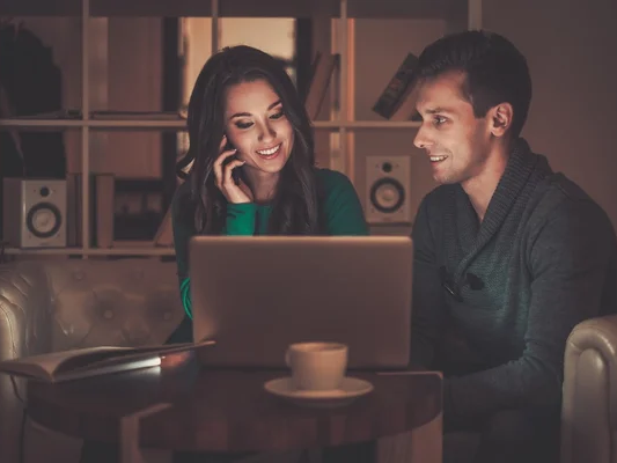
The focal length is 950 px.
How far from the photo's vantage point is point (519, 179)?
2.39m

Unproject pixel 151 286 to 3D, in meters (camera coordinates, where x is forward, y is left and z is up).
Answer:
(2.97, 0.49, -0.17)

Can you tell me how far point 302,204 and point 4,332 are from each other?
0.85 m

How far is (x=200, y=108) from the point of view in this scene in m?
2.64

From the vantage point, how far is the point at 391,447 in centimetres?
175

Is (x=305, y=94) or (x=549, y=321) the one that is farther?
(x=305, y=94)

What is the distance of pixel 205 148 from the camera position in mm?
2669

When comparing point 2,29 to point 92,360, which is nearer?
point 92,360

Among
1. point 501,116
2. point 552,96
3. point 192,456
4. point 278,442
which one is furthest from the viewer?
point 552,96

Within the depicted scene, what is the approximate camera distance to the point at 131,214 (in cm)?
651

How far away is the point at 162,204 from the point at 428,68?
13.7 ft

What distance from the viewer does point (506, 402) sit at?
2.09 m

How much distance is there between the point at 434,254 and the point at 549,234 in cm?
43

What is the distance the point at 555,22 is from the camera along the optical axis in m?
3.58

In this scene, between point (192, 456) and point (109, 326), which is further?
point (109, 326)

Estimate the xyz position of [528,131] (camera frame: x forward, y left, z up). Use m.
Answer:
(3.59, -0.83, 0.38)

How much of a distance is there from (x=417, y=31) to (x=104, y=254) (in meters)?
2.16

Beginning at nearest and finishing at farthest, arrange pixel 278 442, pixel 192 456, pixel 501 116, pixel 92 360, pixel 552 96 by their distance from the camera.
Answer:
pixel 278 442, pixel 92 360, pixel 192 456, pixel 501 116, pixel 552 96

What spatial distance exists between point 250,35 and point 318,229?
200 inches

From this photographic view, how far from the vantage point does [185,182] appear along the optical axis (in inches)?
106

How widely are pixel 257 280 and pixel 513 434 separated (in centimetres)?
77

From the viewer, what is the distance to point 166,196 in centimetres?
685

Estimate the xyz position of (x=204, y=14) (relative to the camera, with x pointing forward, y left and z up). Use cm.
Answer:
(372, 41, 85)
